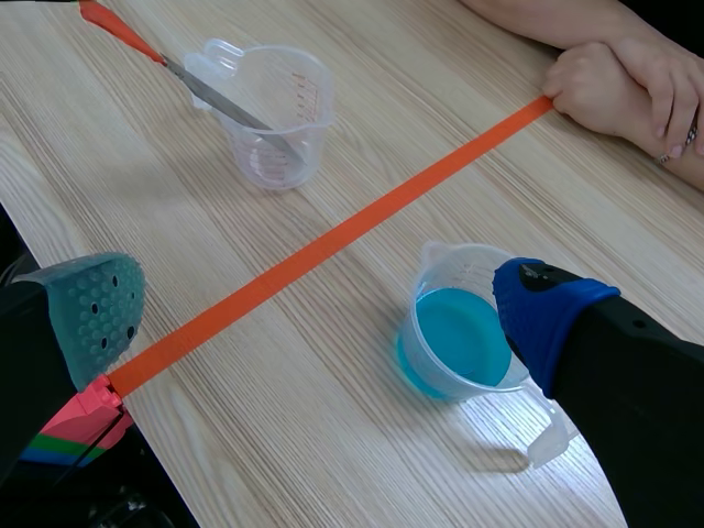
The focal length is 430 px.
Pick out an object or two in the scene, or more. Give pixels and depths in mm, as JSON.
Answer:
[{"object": "cup", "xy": [273, 111], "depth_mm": 387}]

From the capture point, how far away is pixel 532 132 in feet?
1.502

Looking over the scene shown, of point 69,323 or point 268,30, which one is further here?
point 268,30

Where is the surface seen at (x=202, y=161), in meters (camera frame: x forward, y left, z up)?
(0.384, 0.139, 0.090)

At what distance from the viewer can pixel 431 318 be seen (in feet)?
1.059

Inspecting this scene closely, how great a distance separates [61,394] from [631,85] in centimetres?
52.8

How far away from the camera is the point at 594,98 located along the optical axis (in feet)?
1.442

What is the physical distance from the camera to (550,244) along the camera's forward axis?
39.1cm

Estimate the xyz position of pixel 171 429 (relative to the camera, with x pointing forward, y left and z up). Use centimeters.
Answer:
(28.1, 12.3, -11.0)

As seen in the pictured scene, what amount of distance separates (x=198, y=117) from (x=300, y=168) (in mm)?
131

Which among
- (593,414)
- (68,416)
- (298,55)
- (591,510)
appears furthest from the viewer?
(298,55)

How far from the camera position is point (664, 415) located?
6.6 cm

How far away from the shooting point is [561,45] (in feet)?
1.600

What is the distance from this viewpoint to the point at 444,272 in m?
0.292

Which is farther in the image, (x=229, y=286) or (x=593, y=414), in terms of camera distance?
(x=229, y=286)

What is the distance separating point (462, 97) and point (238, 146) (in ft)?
0.872

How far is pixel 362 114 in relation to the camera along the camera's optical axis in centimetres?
43.8

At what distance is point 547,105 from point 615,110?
7.0 centimetres
